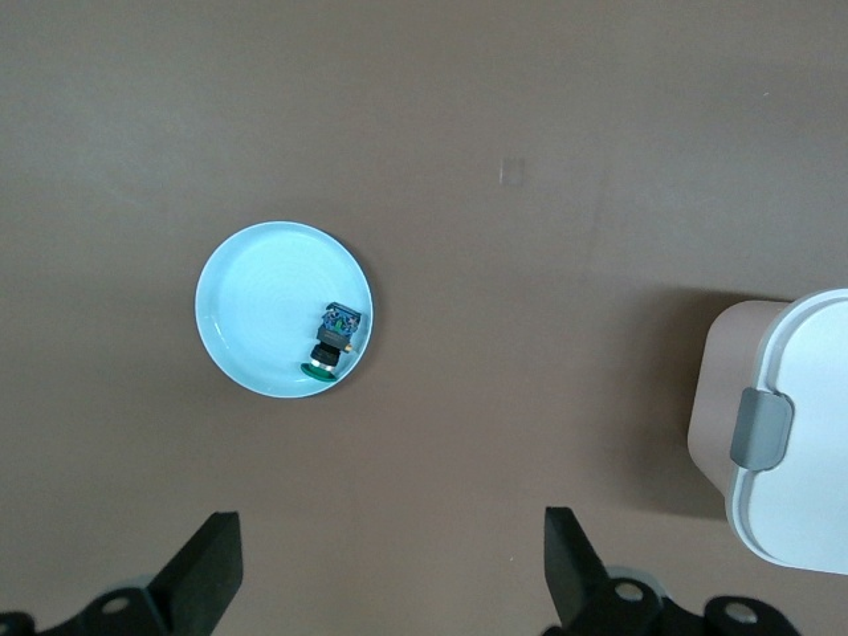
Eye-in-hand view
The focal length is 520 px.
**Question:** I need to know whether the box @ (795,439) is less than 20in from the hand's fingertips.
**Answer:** Yes

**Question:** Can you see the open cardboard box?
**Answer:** No

